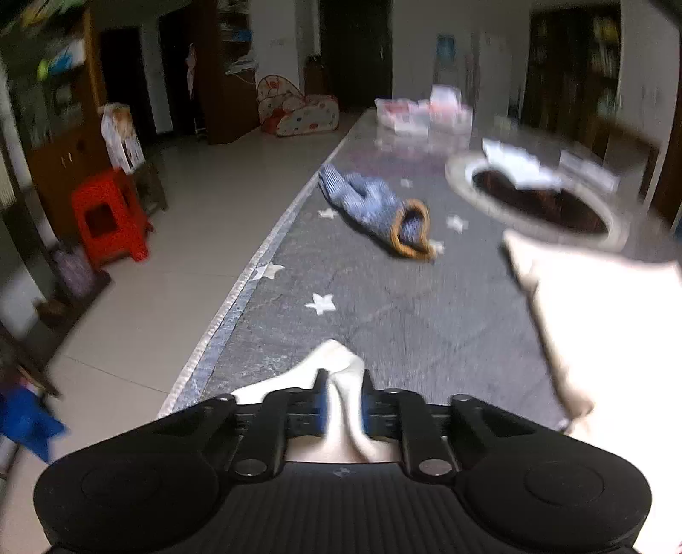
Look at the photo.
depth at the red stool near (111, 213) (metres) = 1.3
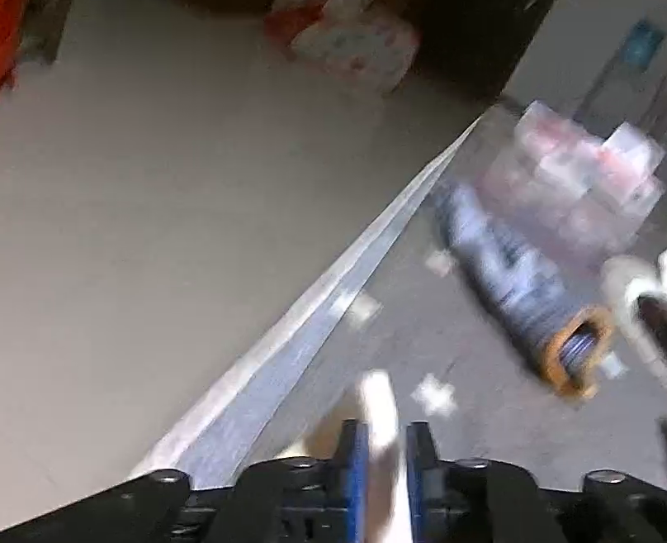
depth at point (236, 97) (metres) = 2.5
